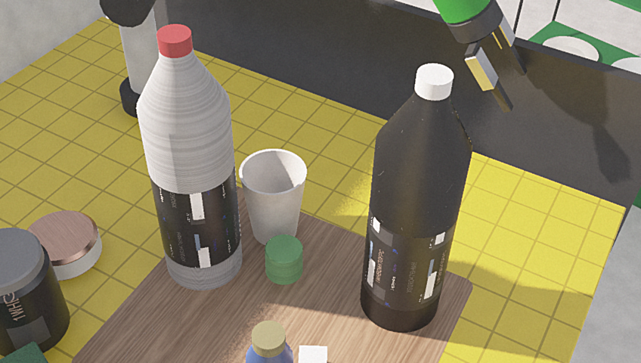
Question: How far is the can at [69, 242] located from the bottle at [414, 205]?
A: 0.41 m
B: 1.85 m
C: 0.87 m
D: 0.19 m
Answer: A

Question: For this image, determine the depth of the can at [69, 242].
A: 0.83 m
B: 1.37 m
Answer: A

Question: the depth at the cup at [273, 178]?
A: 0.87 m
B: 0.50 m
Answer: A

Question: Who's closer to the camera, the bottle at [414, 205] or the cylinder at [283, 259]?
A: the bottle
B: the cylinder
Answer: A

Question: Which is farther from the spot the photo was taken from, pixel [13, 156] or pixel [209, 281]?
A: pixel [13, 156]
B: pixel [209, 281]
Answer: A

